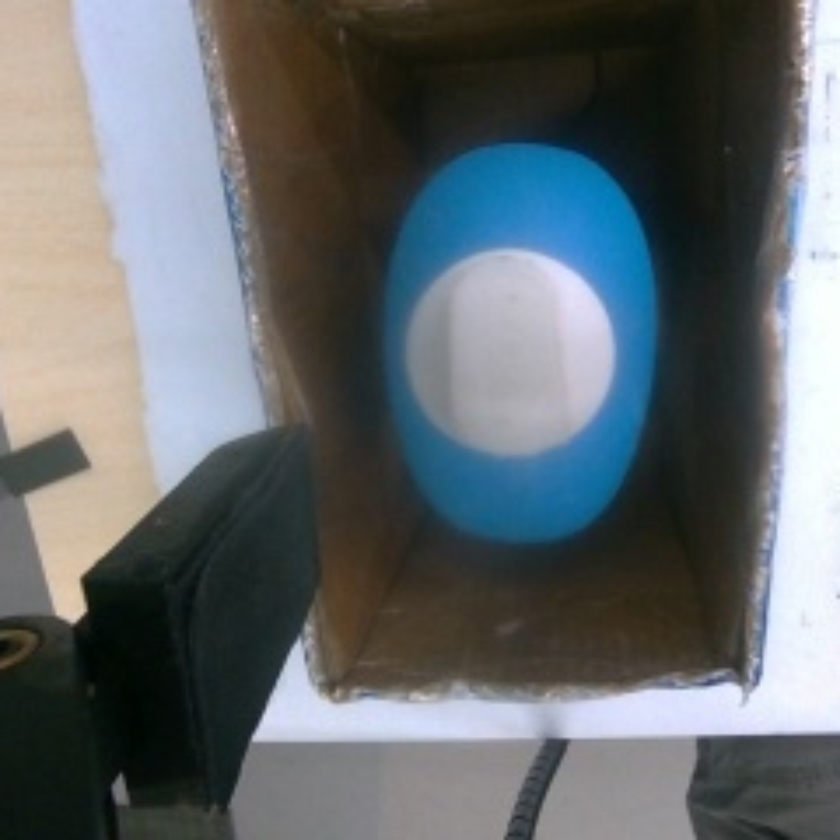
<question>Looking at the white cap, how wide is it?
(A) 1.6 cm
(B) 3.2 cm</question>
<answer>B</answer>
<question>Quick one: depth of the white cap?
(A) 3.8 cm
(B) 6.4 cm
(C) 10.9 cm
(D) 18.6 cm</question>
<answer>C</answer>
